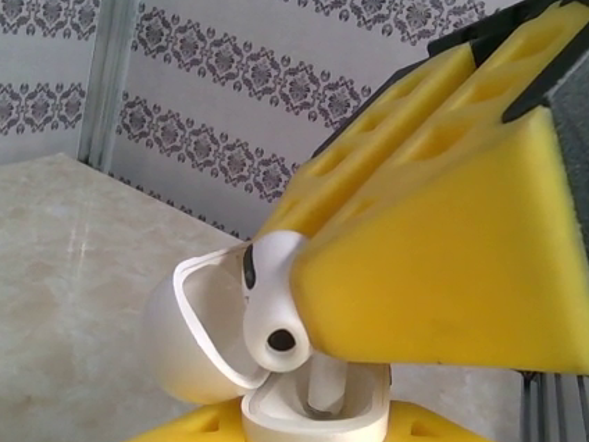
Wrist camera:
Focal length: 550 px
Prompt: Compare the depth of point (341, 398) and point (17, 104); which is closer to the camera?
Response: Comparing point (341, 398) with point (17, 104), the nearer to the camera is point (341, 398).

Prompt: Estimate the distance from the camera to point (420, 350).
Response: Seen from the camera, point (420, 350) lies at a depth of 7.3 cm.

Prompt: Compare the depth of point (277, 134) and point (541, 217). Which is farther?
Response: Between point (277, 134) and point (541, 217), the more distant from the lens is point (277, 134).

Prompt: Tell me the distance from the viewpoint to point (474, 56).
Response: As far as I can tell, point (474, 56) is 10.9 cm from the camera.

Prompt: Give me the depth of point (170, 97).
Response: Point (170, 97) appears at a camera distance of 82.2 cm.

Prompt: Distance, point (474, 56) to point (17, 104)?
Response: Between point (474, 56) and point (17, 104), the distance is 75.2 cm.

